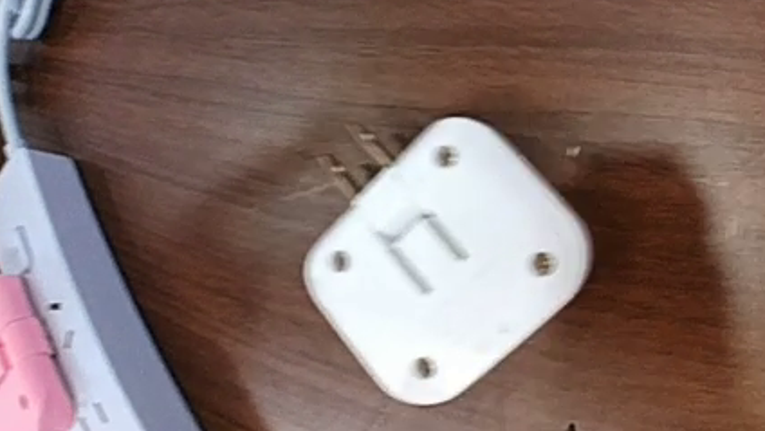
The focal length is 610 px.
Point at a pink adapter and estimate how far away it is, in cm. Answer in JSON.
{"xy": [8, 366], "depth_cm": 17.3}
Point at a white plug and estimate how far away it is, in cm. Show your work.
Position in the image: (457, 253)
Endpoints: (373, 178), (517, 347)
Size in the image = √((517 − 373)² + (347 − 178)²) = 222 px
Real size ≈ 5.7 cm
Depth = focal length × real size ÷ size in the image = 610 × 5.7 ÷ 222 = 15.7 cm
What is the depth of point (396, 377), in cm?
14.9
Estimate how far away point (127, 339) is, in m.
0.186
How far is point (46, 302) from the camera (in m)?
0.188
